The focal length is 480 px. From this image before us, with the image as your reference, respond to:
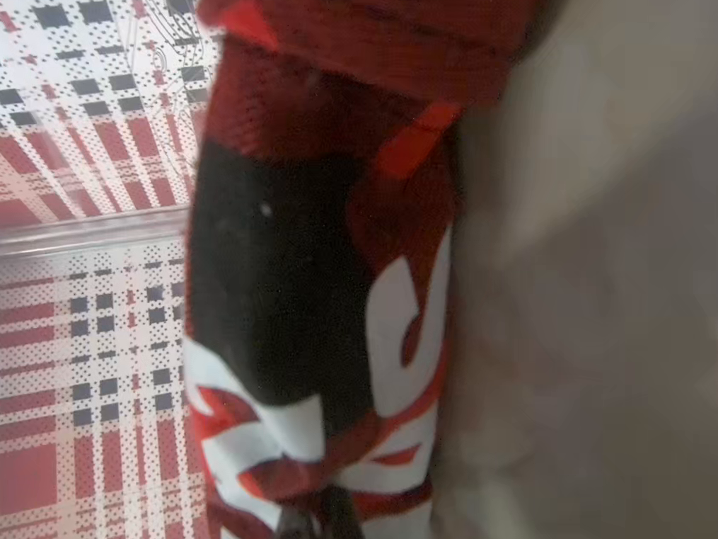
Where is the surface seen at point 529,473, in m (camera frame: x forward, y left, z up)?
(0.086, -0.029, -0.033)

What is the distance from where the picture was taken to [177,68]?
1.461ft

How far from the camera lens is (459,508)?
0.386 ft

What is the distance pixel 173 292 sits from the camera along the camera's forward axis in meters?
0.654

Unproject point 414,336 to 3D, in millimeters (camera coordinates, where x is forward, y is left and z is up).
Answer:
(86, -9, -11)

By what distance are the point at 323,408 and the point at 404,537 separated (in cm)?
5.4

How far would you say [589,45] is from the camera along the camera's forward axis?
60 mm

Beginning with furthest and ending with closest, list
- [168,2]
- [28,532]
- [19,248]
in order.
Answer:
[19,248] → [28,532] → [168,2]

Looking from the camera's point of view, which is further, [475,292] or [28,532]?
[28,532]

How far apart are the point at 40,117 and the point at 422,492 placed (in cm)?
51.4

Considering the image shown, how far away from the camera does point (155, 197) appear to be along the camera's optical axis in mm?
641

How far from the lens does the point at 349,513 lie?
0.291 feet

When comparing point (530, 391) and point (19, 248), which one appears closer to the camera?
point (530, 391)

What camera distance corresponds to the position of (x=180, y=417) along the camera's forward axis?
2.019 ft

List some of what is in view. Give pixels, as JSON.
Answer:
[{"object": "folded red shirt", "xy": [313, 253]}]

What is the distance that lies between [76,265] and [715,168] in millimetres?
727

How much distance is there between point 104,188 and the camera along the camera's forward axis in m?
0.586

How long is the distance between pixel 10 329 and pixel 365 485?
68.6 cm
